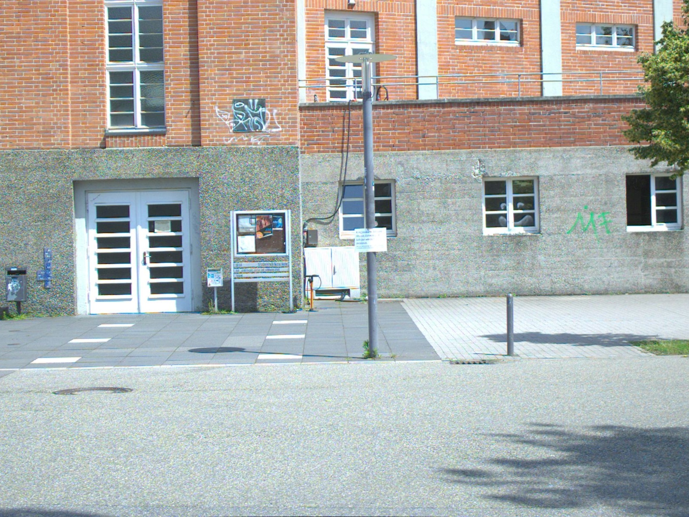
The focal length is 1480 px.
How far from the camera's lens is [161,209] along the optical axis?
91.2 feet

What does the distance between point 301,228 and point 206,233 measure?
2.00 m

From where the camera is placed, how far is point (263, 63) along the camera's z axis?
90.0 ft

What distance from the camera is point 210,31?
27465 millimetres

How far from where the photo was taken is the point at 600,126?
99.6ft

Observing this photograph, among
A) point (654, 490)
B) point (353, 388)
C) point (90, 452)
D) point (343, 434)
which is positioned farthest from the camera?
point (353, 388)

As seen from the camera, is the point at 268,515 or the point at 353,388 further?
the point at 353,388

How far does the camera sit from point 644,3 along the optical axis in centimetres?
3512

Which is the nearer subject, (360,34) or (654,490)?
(654,490)

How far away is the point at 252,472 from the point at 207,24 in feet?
63.1

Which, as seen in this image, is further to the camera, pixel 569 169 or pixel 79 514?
pixel 569 169

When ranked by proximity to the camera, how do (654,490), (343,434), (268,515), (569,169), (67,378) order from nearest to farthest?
(268,515) < (654,490) < (343,434) < (67,378) < (569,169)

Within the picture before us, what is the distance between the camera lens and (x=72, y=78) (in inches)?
1079

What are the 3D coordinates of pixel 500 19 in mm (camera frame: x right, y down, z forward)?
(3556, -5399, 33641)

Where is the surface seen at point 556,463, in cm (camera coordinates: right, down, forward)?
(136, 131, 949)

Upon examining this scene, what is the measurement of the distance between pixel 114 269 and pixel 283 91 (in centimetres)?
460

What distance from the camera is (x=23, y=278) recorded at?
1055 inches

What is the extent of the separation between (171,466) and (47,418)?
3100 mm

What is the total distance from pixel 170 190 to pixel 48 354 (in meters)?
8.10

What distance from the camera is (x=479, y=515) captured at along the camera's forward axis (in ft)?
25.6

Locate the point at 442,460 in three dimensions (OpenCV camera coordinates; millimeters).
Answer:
(650, 1324, 9772)

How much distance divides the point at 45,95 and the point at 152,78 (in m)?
2.02

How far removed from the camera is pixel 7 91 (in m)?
27.4
